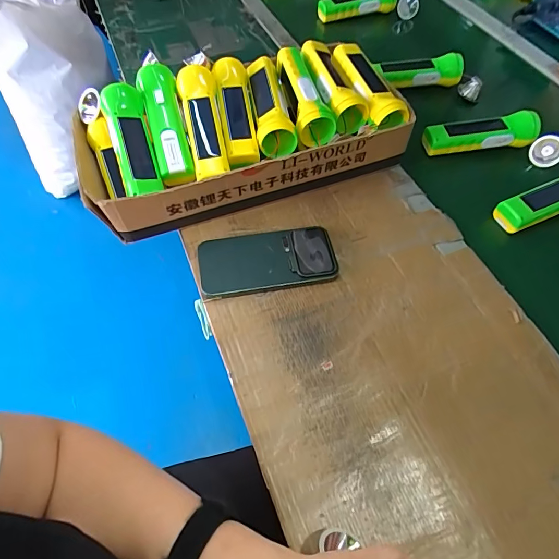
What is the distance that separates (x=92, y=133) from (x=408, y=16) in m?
0.737

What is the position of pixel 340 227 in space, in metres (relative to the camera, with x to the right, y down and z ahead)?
(0.081, -0.069, 0.511)

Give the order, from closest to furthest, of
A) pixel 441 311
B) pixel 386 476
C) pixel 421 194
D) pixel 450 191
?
pixel 386 476 → pixel 441 311 → pixel 421 194 → pixel 450 191

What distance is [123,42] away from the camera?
0.758 m

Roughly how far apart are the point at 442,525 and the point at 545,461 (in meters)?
0.118

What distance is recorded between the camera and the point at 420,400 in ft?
1.287

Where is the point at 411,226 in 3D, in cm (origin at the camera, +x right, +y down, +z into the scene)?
(17.6, -7.1, 51.8)

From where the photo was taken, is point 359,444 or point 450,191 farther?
point 450,191

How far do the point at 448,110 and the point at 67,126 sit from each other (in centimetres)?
122.1

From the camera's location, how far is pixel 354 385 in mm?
400

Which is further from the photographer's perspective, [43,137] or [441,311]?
[43,137]

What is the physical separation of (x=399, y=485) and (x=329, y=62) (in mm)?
566

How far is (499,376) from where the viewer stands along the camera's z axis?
1.331 ft

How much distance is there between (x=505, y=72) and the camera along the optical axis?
0.930 meters

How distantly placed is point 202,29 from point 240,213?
507 mm

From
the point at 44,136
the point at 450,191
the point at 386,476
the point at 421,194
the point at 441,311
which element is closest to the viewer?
the point at 386,476

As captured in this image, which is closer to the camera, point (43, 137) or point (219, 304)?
point (219, 304)

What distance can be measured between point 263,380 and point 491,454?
0.750ft

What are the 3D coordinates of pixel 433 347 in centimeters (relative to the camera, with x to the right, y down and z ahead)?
(16.8, 7.4, 42.4)

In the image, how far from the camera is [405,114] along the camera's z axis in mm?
515

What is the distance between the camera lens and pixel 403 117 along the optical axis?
0.521 metres

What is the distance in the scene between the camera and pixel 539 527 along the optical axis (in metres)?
0.336

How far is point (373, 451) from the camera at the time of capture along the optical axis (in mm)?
364
